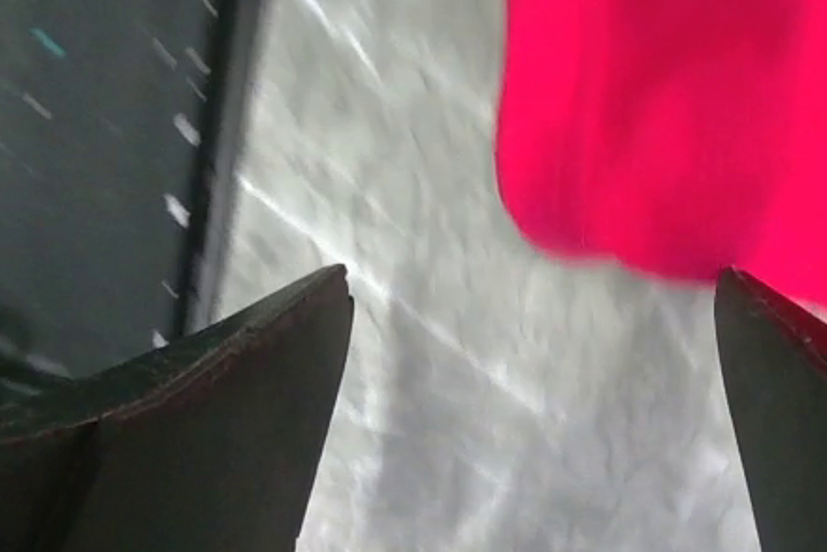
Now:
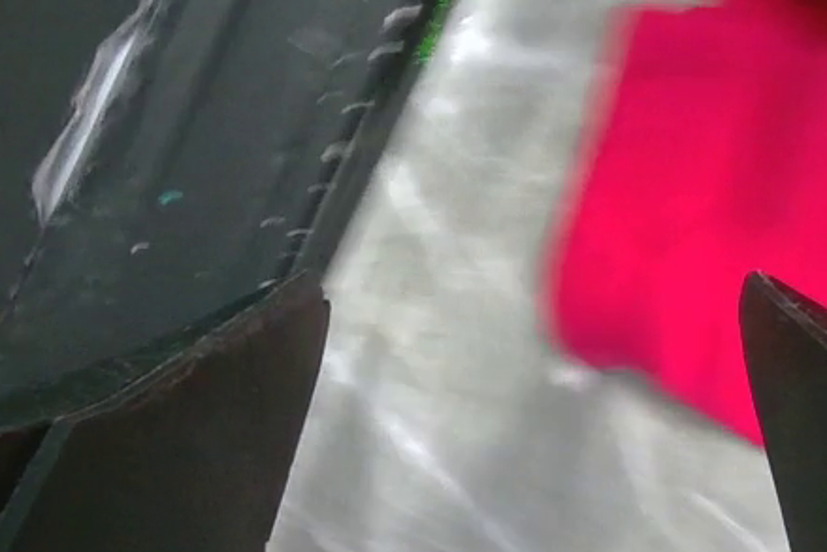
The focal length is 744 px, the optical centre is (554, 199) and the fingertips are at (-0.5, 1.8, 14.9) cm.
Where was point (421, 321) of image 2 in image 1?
[365, 151]
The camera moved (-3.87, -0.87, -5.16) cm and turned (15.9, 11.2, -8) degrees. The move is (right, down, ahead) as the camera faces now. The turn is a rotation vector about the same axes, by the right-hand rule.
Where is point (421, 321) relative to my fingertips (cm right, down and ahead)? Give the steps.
Match in image 1: (365, 151)
Lens distortion: small
Without the rotation = (365, 151) rotated by (-15.9, -11.2, 8) degrees = (189, 325)
Disparity in x = 189 - 421 = -232 px
Pixels from centre = 189 - 554 = -365 px
Depth = (focal length * move right - pixels from centre * move ahead) / disparity = (744 * (-3.87) - (-365) * (-5.16)) / (-232) = (-2879.28 - 1883.4) / (-232) = -4762.68 / (-232) = 20.5 cm
Right of the camera = (x - centre x) * depth / focal length = (421 - 554) * 20.5 / 744 = -3.7 cm
Down from the camera = (y - centre y) * depth / focal length = (321 - 199) * 20.5 / 744 = 3.4 cm
From the fingertips = (right, down, depth) - fingertips = (-3.7, 3.4, 20.5) - (-0.5, 1.8, 14.9) = (-3.2, 1.6, 5.6) cm
Between the fingers? no
